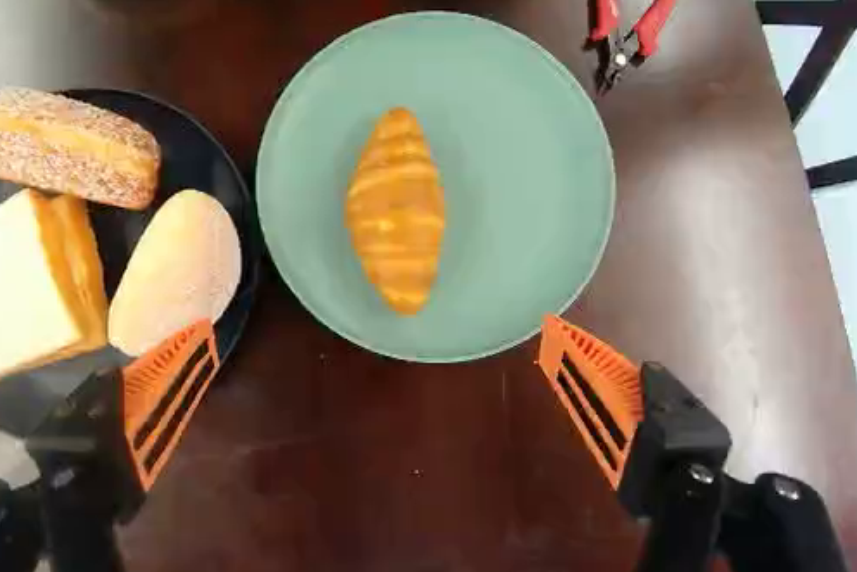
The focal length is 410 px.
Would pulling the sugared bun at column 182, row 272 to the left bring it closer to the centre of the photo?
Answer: no
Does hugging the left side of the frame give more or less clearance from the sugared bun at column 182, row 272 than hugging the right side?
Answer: less
